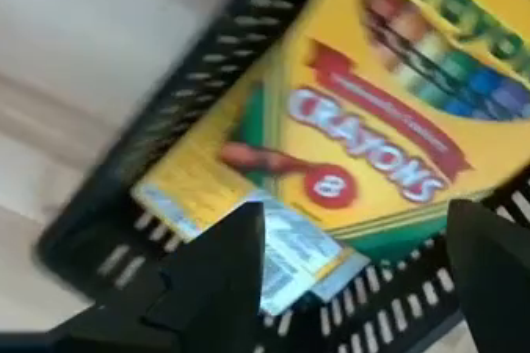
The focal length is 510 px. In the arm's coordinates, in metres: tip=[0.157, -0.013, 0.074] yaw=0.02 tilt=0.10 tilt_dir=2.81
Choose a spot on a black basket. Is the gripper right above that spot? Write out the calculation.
Black basket: pixel (341, 344)
Spot straight below the gripper: (368, 163)
Offset right in the picture: about -0.009 m
Offset up in the picture: about -0.076 m
Picture right, in the arm's axes = (cos(yaw), sin(yaw)) = (cos(0.02), sin(0.02)) = (1.000, 0.020)
Picture up, in the arm's axes = (-sin(yaw), cos(yaw)) = (-0.020, 1.000)
Move = offset right * picture right + offset up * picture up = -0.009 * (1.000, 0.020) + (-0.076) * (-0.020, 1.000) = (-0.007, -0.076) m
Target = tip + move = (0.157, -0.013) + (-0.007, -0.076) = (0.150, -0.089) m
Distance to move = sqrt((-0.007)^2 + (-0.076)^2) = 0.076 m
Lined up (within 0.02 m)? 0.076 >= 0.02, so no
